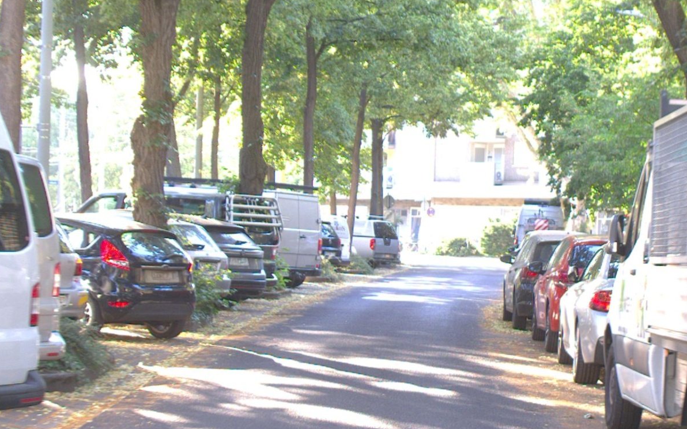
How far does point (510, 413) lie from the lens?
16.2m

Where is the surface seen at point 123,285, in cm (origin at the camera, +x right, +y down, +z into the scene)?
(-261, 84, 2335)

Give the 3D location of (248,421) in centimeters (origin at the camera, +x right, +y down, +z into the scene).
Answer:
(-72, 155, 1490)

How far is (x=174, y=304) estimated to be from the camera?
23646mm

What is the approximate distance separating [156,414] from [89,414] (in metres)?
0.52

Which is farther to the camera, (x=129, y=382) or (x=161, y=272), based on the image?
(x=161, y=272)

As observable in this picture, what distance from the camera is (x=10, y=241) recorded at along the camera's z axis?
1191 cm

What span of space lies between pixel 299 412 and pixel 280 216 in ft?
66.8

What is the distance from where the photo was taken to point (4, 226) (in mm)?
11956

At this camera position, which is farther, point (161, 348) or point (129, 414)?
point (161, 348)

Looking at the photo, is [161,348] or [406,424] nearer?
[406,424]

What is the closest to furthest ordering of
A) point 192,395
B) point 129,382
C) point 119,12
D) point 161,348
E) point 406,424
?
1. point 406,424
2. point 192,395
3. point 129,382
4. point 161,348
5. point 119,12

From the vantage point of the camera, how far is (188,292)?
932 inches

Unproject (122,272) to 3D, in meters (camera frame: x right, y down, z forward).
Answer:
(-2.61, 0.68, 23.34)

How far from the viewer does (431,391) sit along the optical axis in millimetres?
17964

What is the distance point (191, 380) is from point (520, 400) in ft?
10.4

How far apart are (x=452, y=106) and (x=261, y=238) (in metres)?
39.7

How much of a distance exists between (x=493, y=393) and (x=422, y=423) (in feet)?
9.74

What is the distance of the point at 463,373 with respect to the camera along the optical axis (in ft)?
66.5

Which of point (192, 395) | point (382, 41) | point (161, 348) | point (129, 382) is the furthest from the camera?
point (382, 41)

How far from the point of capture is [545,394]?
1816 centimetres

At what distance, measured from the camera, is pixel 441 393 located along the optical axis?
1777 centimetres

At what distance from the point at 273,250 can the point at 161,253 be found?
9.80 metres
